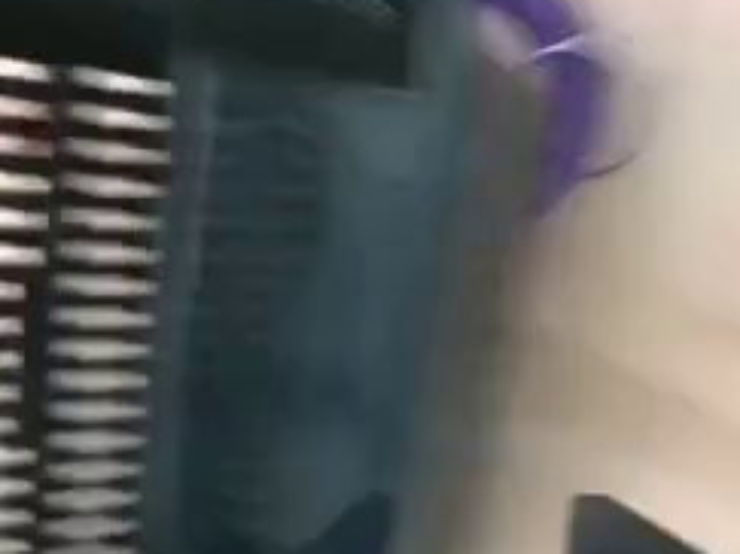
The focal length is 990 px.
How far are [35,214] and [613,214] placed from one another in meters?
0.10

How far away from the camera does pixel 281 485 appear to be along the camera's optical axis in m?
0.20

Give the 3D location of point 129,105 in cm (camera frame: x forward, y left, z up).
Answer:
(18.5, 4.4, 3.1)

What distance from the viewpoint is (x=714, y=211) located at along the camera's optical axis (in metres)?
0.17

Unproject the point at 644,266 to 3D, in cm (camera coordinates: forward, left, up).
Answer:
(17.6, -4.9, 0.2)

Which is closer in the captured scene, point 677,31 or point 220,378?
point 677,31

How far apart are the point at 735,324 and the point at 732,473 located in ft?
0.09

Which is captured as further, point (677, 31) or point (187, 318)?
point (187, 318)

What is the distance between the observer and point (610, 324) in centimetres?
17.9

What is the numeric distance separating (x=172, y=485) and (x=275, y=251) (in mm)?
54

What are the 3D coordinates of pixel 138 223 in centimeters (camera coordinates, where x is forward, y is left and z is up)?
(19.0, 4.4, 1.0)

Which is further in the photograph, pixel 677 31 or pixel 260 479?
pixel 260 479

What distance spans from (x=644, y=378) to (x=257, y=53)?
9.0 cm

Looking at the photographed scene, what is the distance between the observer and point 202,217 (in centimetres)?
19.2

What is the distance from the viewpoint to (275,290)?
19.0 cm

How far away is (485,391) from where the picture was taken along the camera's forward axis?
0.19 metres

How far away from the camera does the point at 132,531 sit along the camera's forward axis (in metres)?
0.20

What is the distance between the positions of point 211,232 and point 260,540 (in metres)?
0.06

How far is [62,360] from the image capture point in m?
0.18

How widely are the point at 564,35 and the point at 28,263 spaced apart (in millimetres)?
103

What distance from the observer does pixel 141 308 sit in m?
0.19
